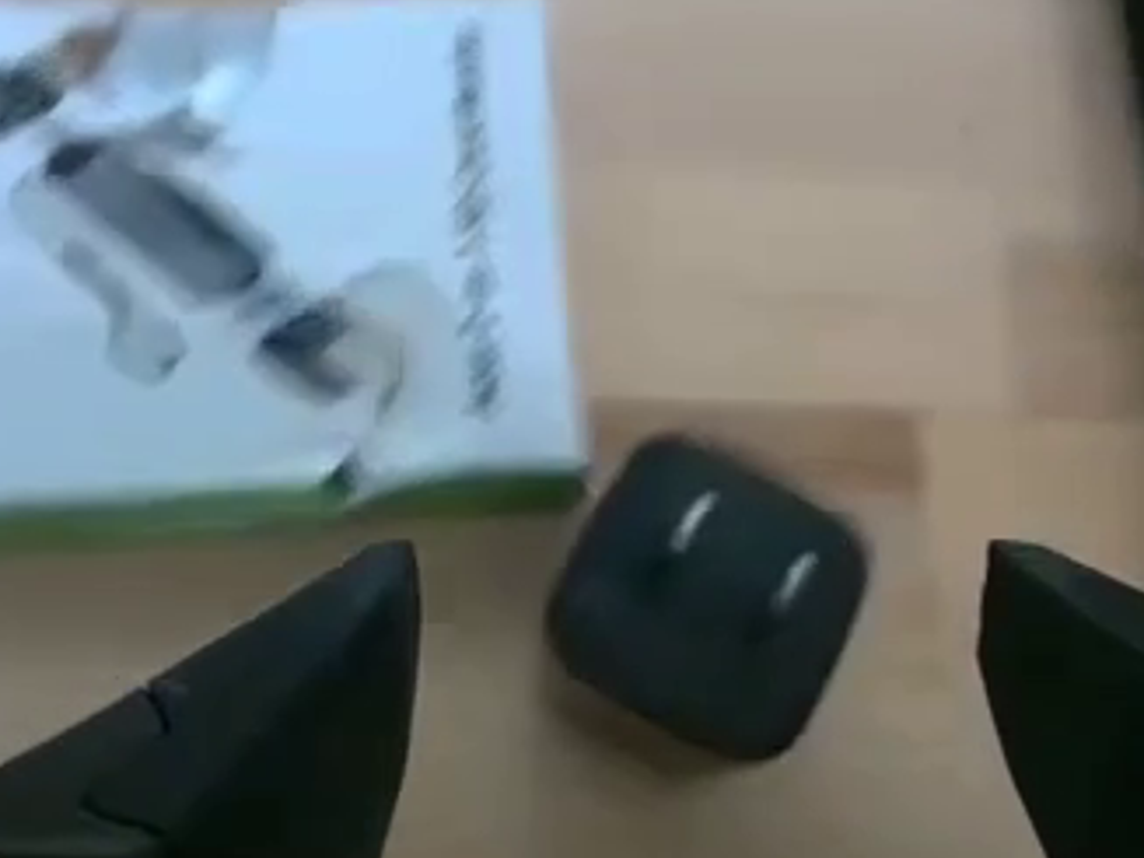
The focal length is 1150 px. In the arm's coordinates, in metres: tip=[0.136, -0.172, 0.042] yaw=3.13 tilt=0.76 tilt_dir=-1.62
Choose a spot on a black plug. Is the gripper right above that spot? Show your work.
Black plug: pixel (708, 635)
Going straight down, the gripper lands at: (683, 675)
Gap right in the picture: about 0.003 m
Gap up in the picture: about 0.005 m
Picture right, in the arm's axes = (cos(yaw), sin(yaw)) = (cos(3.13), sin(3.13)) = (-1.000, 0.012)
Picture up, in the arm's axes = (-sin(yaw), cos(yaw)) = (-0.012, -1.000)
Move = gap right * picture right + gap up * picture up = 0.003 * (-1.000, 0.012) + 0.005 * (-0.012, -1.000) = (-0.003, -0.005) m
Target = tip + move = (0.136, -0.172) + (-0.003, -0.005) = (0.133, -0.177) m
Distance to move = sqrt((-0.003)^2 + (-0.005)^2) = 0.006 m
Lined up (within 0.02 m)? 0.006 < 0.02, so yes
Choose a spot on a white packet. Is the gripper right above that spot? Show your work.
White packet: pixel (152, 271)
Going straight down, the gripper lands at: (683, 675)
Gap right in the picture: about -0.078 m
Gap up in the picture: about 0.058 m
Picture right, in the arm's axes = (cos(yaw), sin(yaw)) = (cos(3.13), sin(3.13)) = (-1.000, 0.012)
Picture up, in the arm's axes = (-sin(yaw), cos(yaw)) = (-0.012, -1.000)
Move = gap right * picture right + gap up * picture up = -0.078 * (-1.000, 0.012) + 0.058 * (-0.012, -1.000) = (0.077, -0.059) m
Target = tip + move = (0.136, -0.172) + (0.077, -0.059) = (0.213, -0.231) m
Distance to move = sqrt(0.077^2 + (-0.059)^2) = 0.097 m
Lined up (within 0.02 m)? 0.097 >= 0.02, so no
